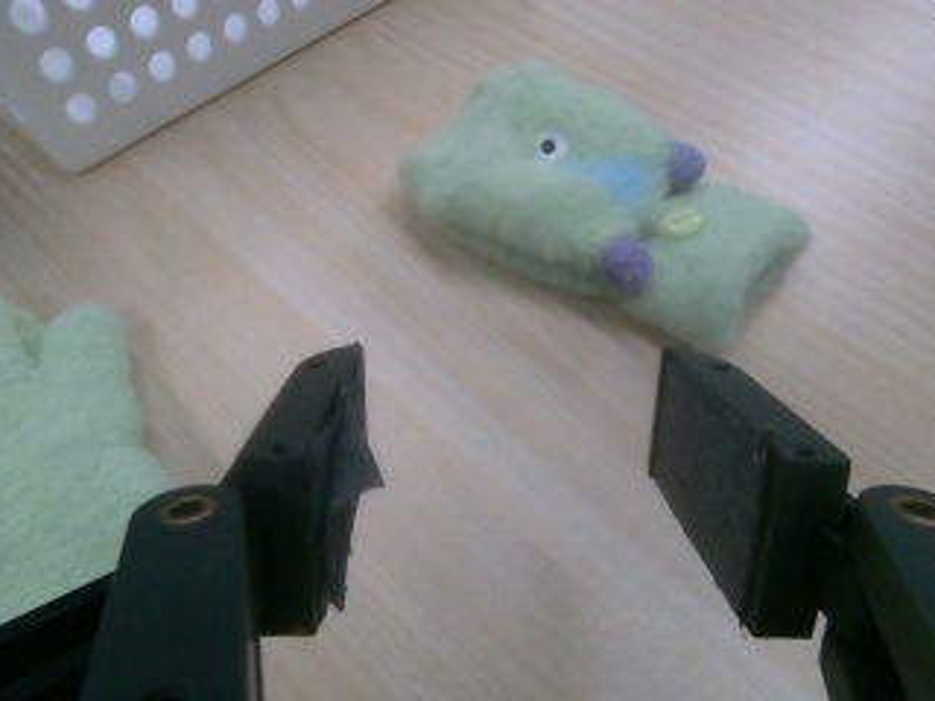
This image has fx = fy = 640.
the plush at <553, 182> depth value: 181 mm
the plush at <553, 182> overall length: 111 mm
